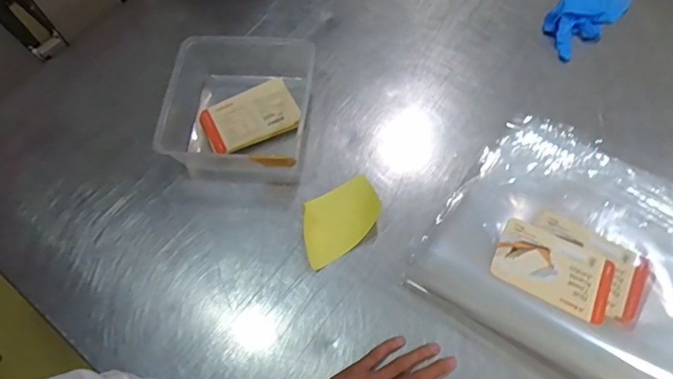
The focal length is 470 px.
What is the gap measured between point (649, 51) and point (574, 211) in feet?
1.032

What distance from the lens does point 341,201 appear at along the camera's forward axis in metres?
0.616

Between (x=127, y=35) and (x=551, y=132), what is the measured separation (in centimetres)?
71.7

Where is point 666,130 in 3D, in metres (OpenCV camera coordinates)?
(0.451, -0.080, 0.640)

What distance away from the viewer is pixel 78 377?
1.209 feet

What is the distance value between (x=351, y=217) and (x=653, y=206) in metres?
0.371

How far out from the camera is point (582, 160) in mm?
612

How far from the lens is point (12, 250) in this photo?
0.625m

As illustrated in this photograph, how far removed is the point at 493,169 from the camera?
607 mm

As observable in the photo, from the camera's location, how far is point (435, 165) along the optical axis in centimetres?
64.7

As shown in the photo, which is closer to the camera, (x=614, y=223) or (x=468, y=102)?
(x=614, y=223)

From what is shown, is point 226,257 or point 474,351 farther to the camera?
point 226,257

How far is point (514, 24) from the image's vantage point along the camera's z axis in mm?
741

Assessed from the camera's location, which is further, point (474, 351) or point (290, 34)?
point (290, 34)

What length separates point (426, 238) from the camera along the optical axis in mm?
606

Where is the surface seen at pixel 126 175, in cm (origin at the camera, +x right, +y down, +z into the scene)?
(-29.7, -2.0, 67.4)

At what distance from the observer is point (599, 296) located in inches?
20.56

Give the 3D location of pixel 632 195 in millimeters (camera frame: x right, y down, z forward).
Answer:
(367, 8, 580)

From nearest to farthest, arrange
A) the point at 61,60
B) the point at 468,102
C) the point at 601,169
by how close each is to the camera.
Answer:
the point at 601,169 < the point at 468,102 < the point at 61,60

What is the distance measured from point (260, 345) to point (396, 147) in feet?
1.045

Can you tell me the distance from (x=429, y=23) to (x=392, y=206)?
0.316 meters

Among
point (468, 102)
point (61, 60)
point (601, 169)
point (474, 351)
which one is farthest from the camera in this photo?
point (61, 60)

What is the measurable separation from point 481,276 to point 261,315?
0.267 m
